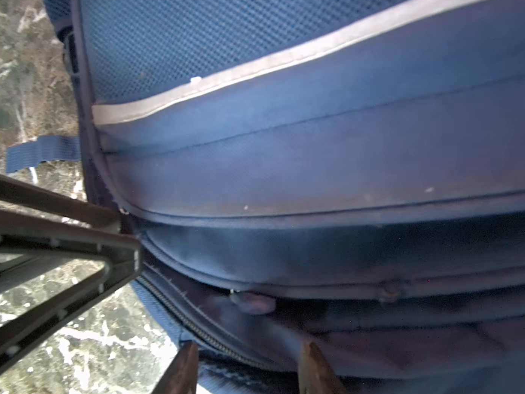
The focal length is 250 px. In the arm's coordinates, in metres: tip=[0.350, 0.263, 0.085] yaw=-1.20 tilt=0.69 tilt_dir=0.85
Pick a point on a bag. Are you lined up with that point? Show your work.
Bag: pixel (345, 142)
Where the gripper would land, going straight down: (254, 342)
Error right in the picture ≈ 0.039 m
Error up in the picture ≈ 0.070 m
Picture right, in the arm's axes = (cos(yaw), sin(yaw)) = (cos(-1.20), sin(-1.20)) = (0.362, -0.932)
Picture up, in the arm's axes = (-sin(yaw), cos(yaw)) = (0.932, 0.362)
Move = error right × picture right + error up × picture up = 0.039 × (0.362, -0.932) + 0.070 × (0.932, 0.362) = (0.079, -0.011) m
Target = tip + move = (0.350, 0.263) + (0.079, -0.011) = (0.429, 0.252) m
Length of the move = √(0.079² + (-0.011)²) = 0.080 m
Lined up (within 0.02 m)? 0.080 ≥ 0.02, so no
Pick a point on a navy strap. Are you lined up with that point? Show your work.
Navy strap: pixel (26, 154)
Where the gripper would land, going straight down: (254, 342)
Error right in the picture ≈ -0.252 m
Error up in the picture ≈ 0.125 m
Picture right, in the arm's axes = (cos(yaw), sin(yaw)) = (cos(-1.20), sin(-1.20)) = (0.362, -0.932)
Picture up, in the arm's axes = (-sin(yaw), cos(yaw)) = (0.932, 0.362)
Move = error right × picture right + error up × picture up = -0.252 × (0.362, -0.932) + 0.125 × (0.932, 0.362) = (0.025, 0.280) m
Target = tip + move = (0.350, 0.263) + (0.025, 0.280) = (0.375, 0.543) m
Length of the move = √(0.025² + 0.280²) = 0.281 m
Lined up (within 0.02 m)? 0.281 ≥ 0.02, so no
